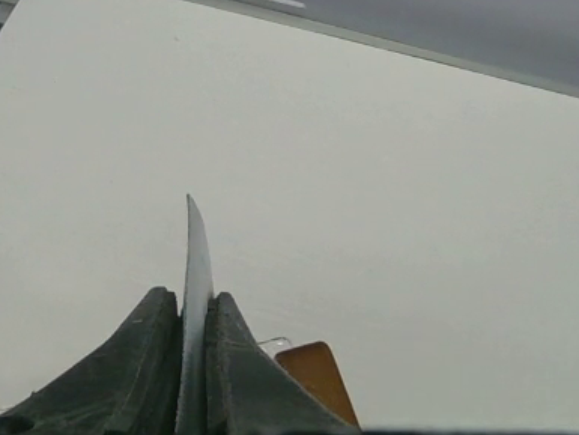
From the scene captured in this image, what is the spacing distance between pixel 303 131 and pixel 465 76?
4.35 inches

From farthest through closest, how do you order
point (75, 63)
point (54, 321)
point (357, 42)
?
1. point (357, 42)
2. point (75, 63)
3. point (54, 321)

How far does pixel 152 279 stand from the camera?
0.31 meters

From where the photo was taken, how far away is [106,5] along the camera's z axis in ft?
1.30

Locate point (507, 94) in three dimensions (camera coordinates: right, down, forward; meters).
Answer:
(0.127, -0.073, 0.403)

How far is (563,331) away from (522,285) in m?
0.03

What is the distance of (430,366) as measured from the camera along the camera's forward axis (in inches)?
12.20

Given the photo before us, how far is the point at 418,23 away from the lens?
427mm

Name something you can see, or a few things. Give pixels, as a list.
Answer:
- slim toothbrush (196, 255)

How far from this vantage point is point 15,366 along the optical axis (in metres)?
0.28

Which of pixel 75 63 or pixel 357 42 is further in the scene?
pixel 357 42

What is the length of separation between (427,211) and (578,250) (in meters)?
0.08

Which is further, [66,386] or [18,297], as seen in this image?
[18,297]

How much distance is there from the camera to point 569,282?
1.127 feet

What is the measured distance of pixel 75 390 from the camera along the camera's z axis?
0.09 meters

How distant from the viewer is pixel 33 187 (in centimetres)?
32.6

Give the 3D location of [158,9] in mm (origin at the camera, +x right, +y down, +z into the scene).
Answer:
(-82, -129, 400)

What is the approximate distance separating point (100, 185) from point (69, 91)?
0.219 ft
